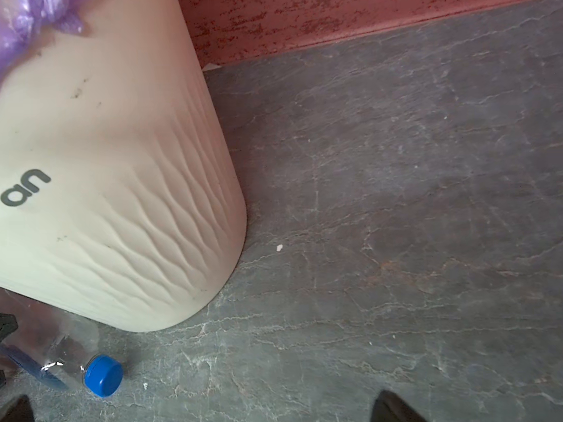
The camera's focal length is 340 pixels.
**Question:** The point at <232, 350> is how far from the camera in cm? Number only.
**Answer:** 31.4

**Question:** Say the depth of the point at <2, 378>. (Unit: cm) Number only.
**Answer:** 30.5

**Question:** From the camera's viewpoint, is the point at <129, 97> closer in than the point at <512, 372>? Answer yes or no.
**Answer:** yes

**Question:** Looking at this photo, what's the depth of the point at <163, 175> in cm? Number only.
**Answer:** 19.9

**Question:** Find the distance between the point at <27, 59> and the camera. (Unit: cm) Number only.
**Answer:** 10.8

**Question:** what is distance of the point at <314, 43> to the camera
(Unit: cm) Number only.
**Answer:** 49.6

